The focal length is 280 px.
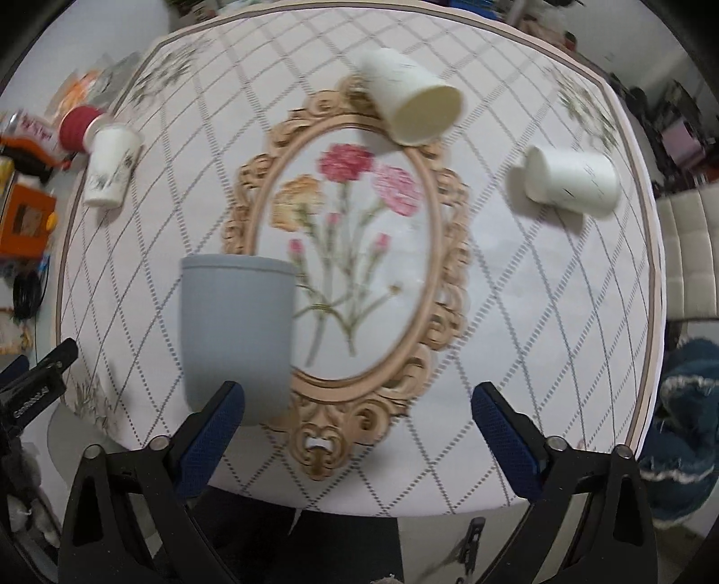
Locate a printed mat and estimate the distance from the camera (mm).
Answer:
[516, 314], 223 mm

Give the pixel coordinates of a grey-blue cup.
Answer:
(237, 335)

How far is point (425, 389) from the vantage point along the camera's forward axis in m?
0.222

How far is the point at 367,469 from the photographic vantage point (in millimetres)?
220

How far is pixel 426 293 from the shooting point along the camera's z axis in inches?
8.84

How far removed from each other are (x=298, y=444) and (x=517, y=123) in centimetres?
41.2

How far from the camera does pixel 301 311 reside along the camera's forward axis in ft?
0.740

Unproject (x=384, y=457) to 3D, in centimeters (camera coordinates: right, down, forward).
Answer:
(2.5, 13.8, 22.0)

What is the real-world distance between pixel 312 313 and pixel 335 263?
0.045m

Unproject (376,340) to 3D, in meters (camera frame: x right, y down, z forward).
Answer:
(0.015, 0.031, 0.224)

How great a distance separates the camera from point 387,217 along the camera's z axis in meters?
0.227

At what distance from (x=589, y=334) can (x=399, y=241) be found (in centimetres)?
23.3

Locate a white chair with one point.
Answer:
(690,251)

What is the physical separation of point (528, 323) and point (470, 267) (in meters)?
0.079

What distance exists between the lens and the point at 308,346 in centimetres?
22.4

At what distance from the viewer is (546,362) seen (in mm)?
221

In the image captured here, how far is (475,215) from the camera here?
8.90 inches
